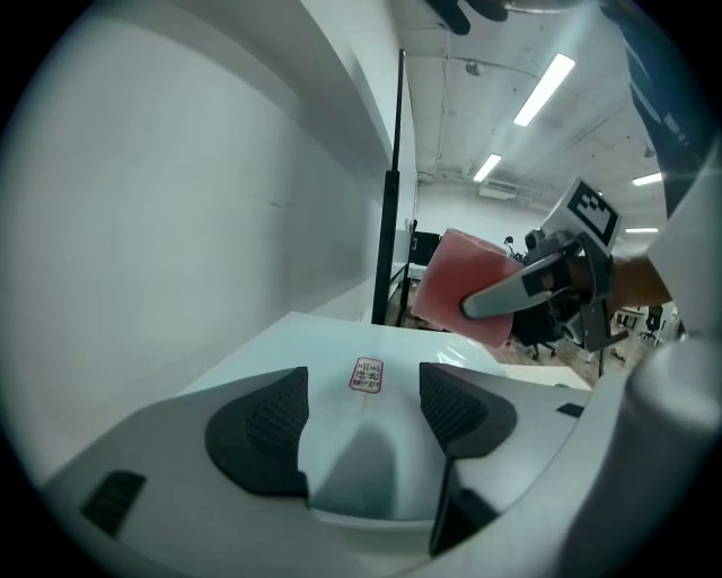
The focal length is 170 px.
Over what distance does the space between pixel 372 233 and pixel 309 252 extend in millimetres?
830

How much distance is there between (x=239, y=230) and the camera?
32.4 centimetres

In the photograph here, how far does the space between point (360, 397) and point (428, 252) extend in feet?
7.042

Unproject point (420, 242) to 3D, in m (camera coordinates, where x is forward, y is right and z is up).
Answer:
(2.111, 0.728, 0.583)

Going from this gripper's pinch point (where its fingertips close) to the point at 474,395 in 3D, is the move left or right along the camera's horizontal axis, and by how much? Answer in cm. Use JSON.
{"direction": "right", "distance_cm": 3.4}

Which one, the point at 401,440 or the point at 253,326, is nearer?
the point at 401,440

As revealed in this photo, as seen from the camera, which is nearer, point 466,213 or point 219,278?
point 219,278

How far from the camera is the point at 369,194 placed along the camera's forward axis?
1089mm

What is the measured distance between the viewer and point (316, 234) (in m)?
0.623

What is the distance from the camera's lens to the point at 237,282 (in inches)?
13.48

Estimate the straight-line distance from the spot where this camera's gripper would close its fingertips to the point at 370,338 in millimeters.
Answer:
129

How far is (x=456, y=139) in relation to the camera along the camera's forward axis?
2.449m

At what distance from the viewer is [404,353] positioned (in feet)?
0.683

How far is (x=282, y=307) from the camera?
51.1 centimetres

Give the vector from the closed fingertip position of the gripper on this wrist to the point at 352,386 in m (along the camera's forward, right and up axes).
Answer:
(0.040, -0.019, -0.043)

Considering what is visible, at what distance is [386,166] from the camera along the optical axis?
133.8 cm

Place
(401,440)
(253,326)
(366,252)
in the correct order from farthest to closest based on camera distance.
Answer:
1. (366,252)
2. (253,326)
3. (401,440)

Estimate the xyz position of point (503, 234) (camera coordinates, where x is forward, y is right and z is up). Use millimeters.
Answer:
(4082, 4121, 1560)

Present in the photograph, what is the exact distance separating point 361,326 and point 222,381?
19.5 centimetres

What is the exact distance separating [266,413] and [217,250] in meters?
0.373

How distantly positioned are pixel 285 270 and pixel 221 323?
243mm

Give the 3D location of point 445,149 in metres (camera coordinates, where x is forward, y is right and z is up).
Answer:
(2.851, 1.731, 2.946)

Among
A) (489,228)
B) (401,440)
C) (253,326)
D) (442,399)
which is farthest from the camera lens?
(489,228)

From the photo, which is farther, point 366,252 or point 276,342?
point 366,252

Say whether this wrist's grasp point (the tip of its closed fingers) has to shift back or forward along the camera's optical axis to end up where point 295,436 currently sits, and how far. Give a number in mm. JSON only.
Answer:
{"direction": "back", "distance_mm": 46}

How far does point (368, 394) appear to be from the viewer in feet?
0.466

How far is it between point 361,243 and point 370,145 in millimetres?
661
